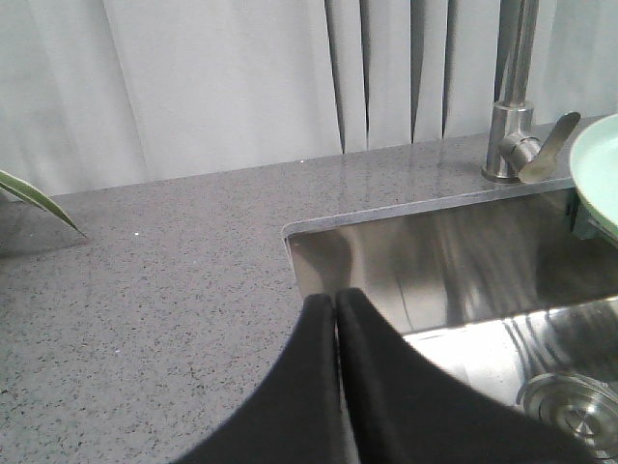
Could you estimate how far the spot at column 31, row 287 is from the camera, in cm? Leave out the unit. 48.1
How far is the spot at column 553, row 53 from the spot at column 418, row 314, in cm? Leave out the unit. 42.7
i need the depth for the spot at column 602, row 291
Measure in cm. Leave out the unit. 63.3
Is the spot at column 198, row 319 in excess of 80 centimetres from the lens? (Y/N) N
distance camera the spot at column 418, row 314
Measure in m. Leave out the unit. 0.612
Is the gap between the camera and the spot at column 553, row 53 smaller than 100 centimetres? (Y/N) Y
